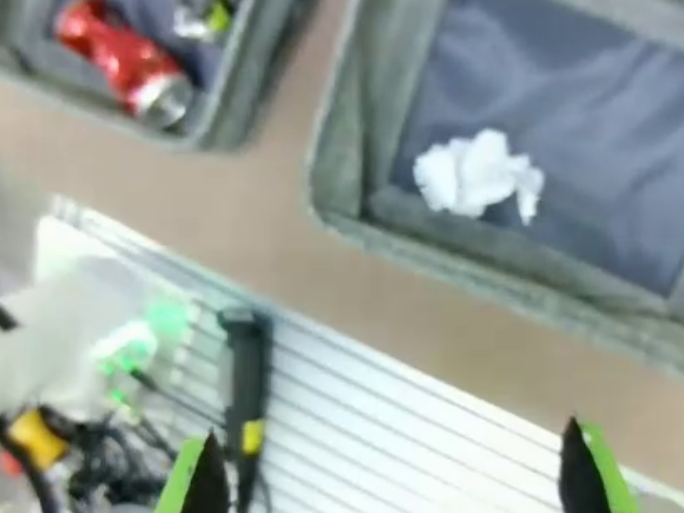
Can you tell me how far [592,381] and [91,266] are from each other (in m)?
0.559

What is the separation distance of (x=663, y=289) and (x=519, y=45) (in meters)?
0.189

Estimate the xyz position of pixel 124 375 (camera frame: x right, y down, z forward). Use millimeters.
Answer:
(-253, 135, 674)

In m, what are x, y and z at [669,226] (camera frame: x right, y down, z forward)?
(0.216, -0.022, 0.366)

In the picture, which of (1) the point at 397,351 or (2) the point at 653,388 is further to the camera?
(1) the point at 397,351

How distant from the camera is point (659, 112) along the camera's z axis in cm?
35.5

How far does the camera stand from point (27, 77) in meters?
0.468

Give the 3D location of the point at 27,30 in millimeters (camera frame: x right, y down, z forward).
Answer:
(-296, -216, 501)

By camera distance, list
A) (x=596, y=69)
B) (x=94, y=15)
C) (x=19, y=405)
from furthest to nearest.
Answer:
(x=19, y=405), (x=94, y=15), (x=596, y=69)

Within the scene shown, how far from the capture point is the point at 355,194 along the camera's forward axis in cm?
39.8

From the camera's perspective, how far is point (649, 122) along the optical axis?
1.175 feet

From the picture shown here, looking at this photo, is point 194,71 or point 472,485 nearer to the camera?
point 194,71

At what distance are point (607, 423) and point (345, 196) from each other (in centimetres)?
25.1

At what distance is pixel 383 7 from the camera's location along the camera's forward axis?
372 millimetres

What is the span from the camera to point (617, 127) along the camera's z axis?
366 millimetres

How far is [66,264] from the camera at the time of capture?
716 mm

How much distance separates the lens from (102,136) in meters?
0.509

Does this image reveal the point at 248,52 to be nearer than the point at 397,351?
Yes

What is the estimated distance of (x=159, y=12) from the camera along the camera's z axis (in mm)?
461

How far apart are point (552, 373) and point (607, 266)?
8.8 centimetres

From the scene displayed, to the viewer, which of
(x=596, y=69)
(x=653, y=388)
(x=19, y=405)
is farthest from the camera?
(x=19, y=405)

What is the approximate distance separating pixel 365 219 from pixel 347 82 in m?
0.098

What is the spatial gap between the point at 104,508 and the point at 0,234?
139.7 centimetres
